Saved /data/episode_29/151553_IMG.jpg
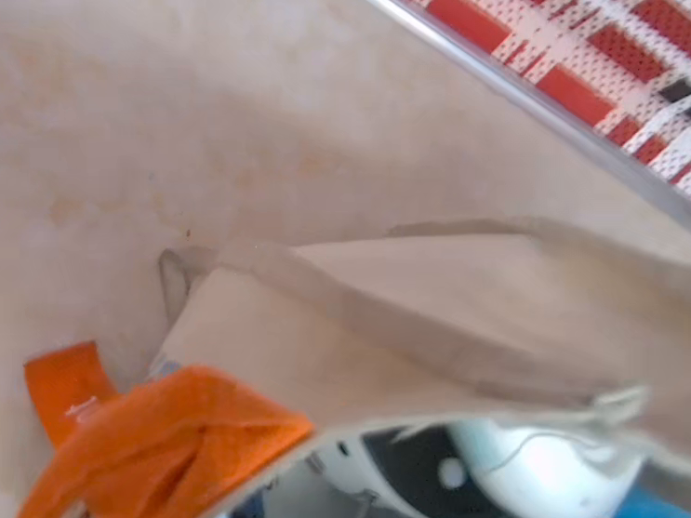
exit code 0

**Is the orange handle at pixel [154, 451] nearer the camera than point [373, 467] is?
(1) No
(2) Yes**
2

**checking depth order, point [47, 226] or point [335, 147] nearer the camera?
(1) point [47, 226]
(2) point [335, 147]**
1

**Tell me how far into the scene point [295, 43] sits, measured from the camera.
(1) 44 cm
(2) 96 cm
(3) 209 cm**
1

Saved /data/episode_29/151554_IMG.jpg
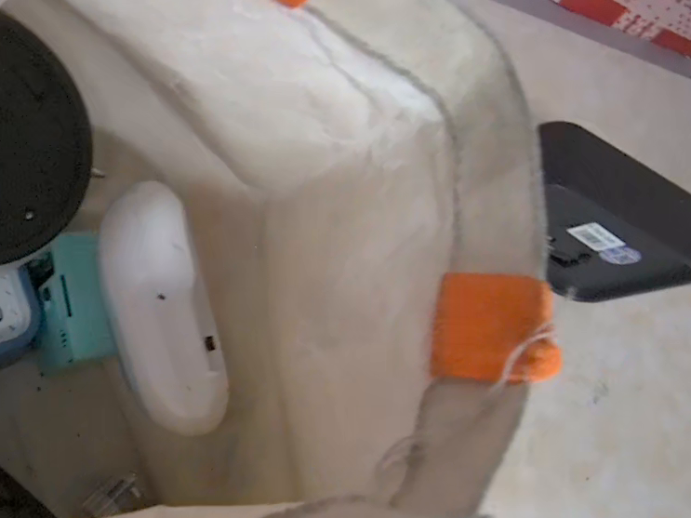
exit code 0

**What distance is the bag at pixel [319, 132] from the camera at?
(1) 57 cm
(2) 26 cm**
2

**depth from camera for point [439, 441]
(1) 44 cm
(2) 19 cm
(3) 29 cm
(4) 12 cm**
2

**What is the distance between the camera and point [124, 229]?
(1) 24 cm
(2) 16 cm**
1

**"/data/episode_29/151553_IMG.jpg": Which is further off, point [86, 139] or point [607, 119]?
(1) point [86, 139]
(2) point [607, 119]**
2

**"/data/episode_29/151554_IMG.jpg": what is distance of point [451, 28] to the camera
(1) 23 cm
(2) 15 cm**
1

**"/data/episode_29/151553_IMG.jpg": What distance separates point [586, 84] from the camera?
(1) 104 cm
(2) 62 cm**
2

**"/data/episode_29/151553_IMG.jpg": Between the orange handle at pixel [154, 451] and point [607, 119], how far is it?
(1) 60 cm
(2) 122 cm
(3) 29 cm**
1

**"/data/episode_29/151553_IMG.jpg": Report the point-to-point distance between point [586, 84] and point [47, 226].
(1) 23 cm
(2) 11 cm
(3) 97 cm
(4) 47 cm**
4

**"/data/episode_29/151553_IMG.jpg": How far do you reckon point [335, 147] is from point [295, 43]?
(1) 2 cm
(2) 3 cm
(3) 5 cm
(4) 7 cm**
4

